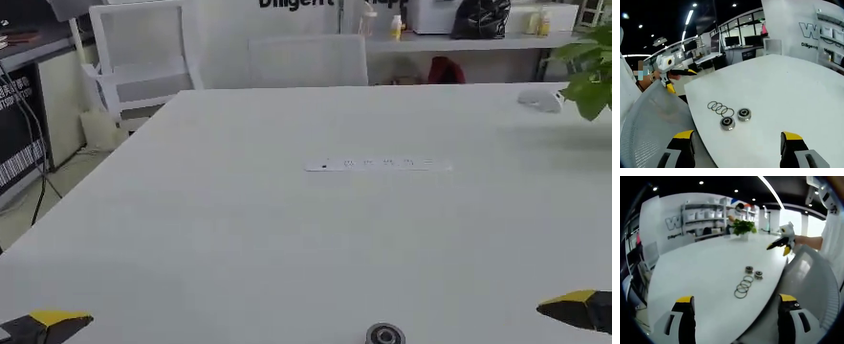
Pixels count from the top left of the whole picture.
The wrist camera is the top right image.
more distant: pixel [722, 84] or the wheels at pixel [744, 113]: Pixel [722, 84]
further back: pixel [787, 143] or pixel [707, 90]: Pixel [707, 90]
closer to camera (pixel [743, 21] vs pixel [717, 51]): Pixel [717, 51]
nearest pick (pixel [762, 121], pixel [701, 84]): Pixel [762, 121]
